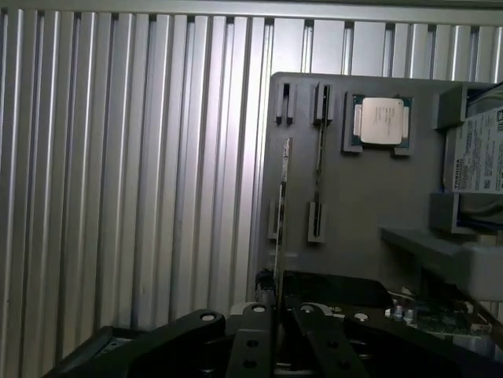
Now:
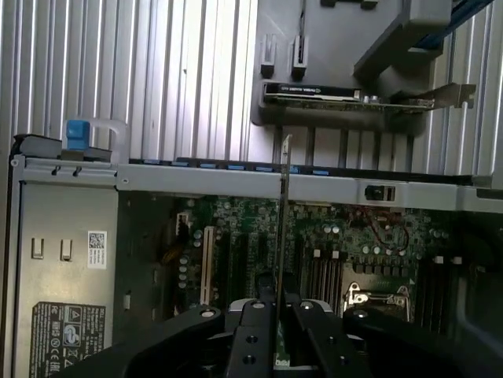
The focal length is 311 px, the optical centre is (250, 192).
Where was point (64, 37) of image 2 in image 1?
[45, 187]
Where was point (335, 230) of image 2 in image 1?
out of view
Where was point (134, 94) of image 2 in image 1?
[122, 255]
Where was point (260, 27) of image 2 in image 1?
[268, 180]
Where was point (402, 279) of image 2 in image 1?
out of view
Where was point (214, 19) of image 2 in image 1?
[214, 166]
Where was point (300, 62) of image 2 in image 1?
[316, 233]
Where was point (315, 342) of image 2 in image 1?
on the gripper
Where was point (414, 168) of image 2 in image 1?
hidden
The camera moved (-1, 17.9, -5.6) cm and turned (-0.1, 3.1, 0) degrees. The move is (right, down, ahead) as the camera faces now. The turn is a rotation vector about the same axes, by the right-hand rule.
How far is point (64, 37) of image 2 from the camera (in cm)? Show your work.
In image 1: (45, 187)
Lens distortion: small
Without the rotation = (45, 187) rotated by (0.1, -3.1, 0) degrees = (20, 186)
Shift in y = 186 - 37 = 149 px
Pixels from centre = 186 - 192 = -6 px
Depth = (focal length * move down - pixels from centre * move ahead) / shift = (311 * 17.9 - (-6) * (-5.6)) / 149 = (5566.9 - 33.6) / 149 = 5533.3 / 149 = 37.1 cm
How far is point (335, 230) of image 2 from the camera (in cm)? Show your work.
In image 1: out of view, so can't triangulate
Depth by eye ≈ 34.5 cm
